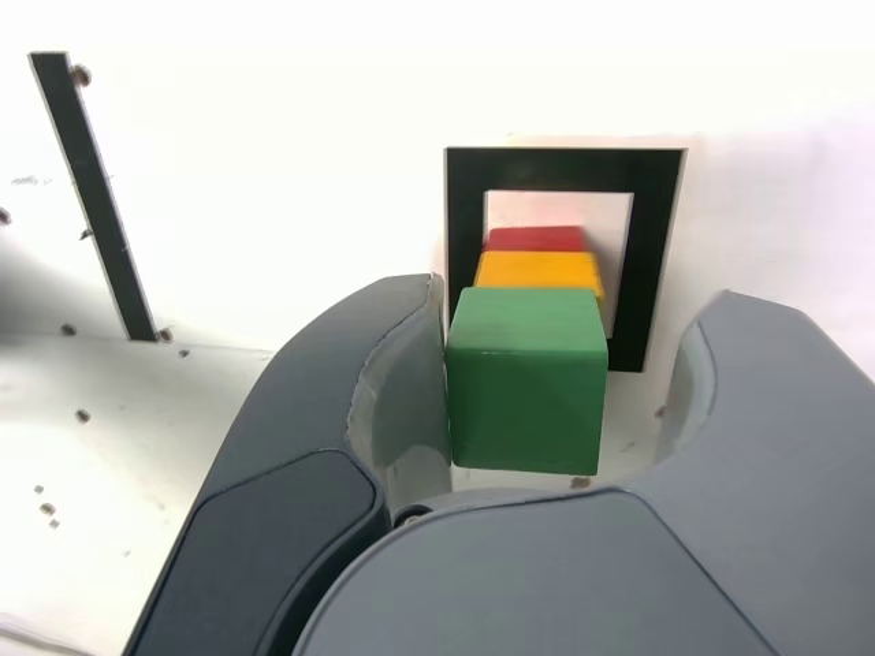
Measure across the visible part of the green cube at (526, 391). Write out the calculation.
Physical size: about 4.9 cm
Edges: (525, 470), (528, 288)
Apparent size = sqrt((528 - 525)^2 + (470 - 288)^2) = 182 px
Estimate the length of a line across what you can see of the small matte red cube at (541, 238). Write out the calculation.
Physical size: about 4.1 cm
Edges: (487, 238), (584, 238)
Apparent size = 584 - 487 = 97 px
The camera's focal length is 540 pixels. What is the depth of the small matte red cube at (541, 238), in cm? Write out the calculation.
Depth = focal length * physical size / apparent size = 540 * 4.1 / 97 = 22.8 cm
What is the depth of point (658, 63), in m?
0.200
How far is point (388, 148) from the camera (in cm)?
23.2
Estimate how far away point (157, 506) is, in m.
0.380
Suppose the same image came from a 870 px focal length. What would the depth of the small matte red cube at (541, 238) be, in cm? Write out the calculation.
Depth = focal length * physical size / apparent size = 870 * 4.1 / 97 = 36.8 cm
